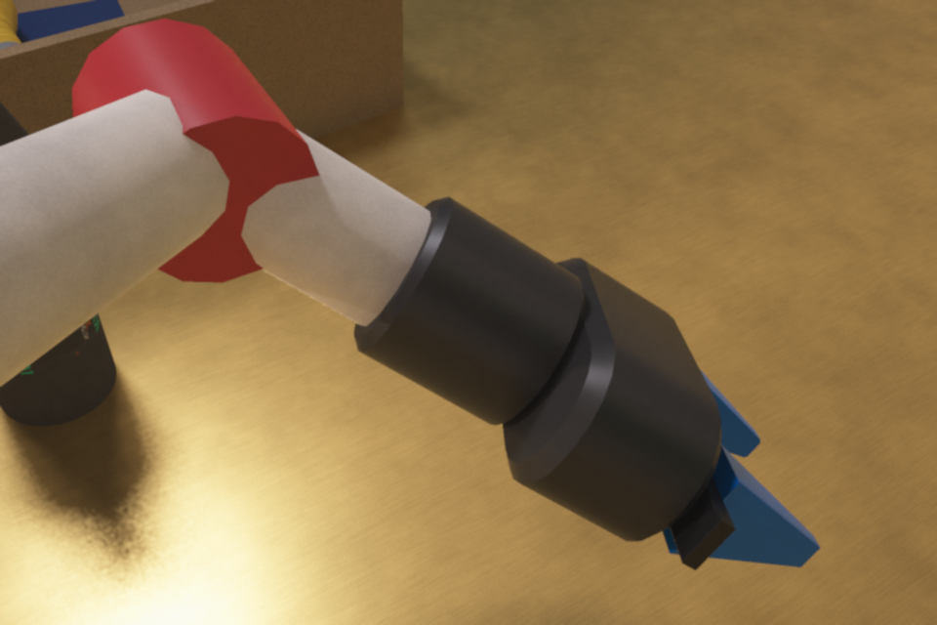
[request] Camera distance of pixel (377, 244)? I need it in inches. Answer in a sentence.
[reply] The camera is 10.7 inches from pixel (377, 244).
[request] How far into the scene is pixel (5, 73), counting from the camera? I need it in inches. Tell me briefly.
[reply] Around 20.1 inches.
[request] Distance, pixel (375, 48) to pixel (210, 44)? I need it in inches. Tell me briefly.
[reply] Looks like 15.7 inches.
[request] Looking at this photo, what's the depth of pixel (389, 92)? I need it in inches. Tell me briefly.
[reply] 27.2 inches from the camera.
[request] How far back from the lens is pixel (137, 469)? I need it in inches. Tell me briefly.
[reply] Maybe 18.2 inches.
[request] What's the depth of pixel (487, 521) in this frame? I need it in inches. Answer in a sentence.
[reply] Its depth is about 17.6 inches.
